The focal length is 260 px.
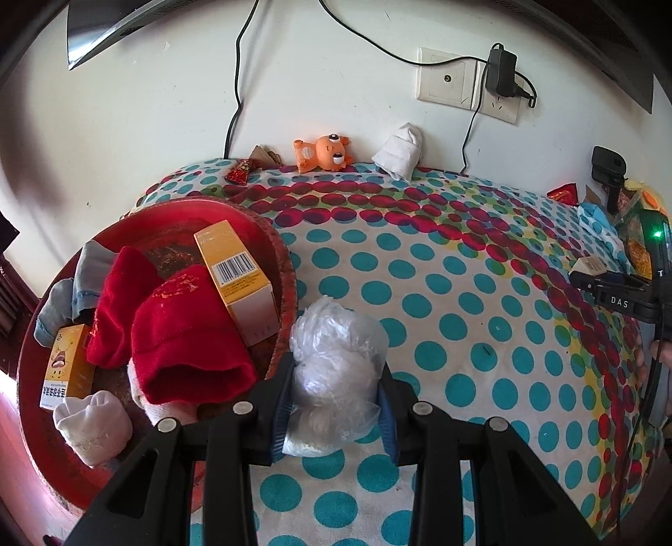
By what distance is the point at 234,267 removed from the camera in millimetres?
155

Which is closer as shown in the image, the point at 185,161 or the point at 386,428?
the point at 386,428

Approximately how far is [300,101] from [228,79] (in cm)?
11.9

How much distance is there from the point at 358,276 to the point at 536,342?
0.567 feet

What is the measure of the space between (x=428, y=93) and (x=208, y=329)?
0.39 meters

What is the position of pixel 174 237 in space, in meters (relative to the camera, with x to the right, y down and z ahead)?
(-0.187, -0.062, 0.262)

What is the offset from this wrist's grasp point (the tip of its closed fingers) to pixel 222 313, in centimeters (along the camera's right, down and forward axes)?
(-6.4, -2.1, 1.2)

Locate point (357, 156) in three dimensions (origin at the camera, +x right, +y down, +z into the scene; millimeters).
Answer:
(40, -207, 363)

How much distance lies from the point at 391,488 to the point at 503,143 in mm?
471

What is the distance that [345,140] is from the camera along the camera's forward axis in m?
0.34

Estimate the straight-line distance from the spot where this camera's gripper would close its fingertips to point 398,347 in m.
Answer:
0.07

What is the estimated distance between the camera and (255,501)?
108mm

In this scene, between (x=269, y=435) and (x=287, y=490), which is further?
(x=287, y=490)

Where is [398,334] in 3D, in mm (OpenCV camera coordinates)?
(49, 33, 182)

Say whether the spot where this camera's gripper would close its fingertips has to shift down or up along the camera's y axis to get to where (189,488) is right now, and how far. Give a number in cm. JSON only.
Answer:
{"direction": "down", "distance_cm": 2.5}

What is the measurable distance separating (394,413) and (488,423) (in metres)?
0.03

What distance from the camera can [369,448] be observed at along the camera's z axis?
0.13 metres

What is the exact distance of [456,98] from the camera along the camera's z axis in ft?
0.86

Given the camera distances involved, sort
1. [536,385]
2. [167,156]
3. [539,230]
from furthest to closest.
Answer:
[167,156], [539,230], [536,385]

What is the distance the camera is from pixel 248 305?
5.78 inches

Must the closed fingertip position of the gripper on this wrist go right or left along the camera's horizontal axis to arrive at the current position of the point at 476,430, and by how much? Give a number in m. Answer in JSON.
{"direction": "right", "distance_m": 0.048}

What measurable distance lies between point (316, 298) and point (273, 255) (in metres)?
0.05

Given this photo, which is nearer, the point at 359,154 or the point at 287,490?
the point at 287,490

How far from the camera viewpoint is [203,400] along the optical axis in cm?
11.8

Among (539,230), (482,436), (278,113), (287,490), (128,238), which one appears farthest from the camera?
(278,113)

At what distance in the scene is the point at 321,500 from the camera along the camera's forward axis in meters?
0.11

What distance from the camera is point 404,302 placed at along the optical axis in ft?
0.66
